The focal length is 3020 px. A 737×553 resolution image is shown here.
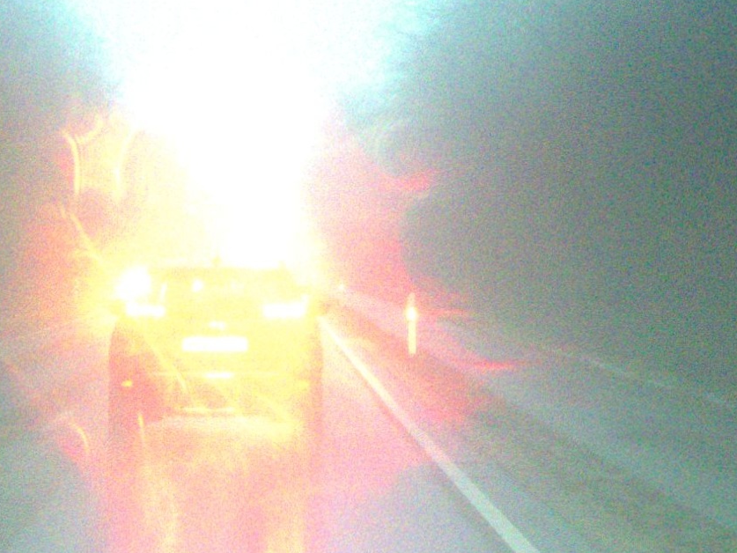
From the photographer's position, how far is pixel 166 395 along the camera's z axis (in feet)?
76.8

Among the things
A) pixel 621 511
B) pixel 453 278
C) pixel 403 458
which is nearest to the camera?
pixel 621 511

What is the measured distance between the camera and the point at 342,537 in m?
23.4

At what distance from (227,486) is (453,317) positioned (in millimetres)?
26056

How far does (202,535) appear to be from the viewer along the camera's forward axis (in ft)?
76.7

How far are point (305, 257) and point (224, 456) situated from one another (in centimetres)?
167

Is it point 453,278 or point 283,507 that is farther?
point 453,278

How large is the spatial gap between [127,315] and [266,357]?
1.13m

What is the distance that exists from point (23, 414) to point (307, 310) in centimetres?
235

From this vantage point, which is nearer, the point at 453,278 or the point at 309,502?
the point at 309,502

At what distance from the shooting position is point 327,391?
2347 cm

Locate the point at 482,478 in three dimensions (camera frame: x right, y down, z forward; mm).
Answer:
(804, 1427, 21455)

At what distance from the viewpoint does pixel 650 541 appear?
1711 centimetres

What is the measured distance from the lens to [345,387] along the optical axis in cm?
2350

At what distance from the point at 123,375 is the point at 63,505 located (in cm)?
111

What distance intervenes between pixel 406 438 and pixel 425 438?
16 centimetres

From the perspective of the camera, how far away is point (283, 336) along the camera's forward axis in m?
23.5

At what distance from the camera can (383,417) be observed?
23.4m

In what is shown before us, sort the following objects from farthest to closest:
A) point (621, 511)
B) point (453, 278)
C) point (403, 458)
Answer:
1. point (453, 278)
2. point (403, 458)
3. point (621, 511)

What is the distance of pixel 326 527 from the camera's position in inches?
920

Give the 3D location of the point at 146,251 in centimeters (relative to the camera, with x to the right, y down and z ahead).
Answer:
(-172, -20, 2330)

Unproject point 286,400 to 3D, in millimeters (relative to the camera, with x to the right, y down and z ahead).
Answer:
(-637, 959, 23475)

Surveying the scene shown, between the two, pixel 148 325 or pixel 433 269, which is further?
pixel 433 269
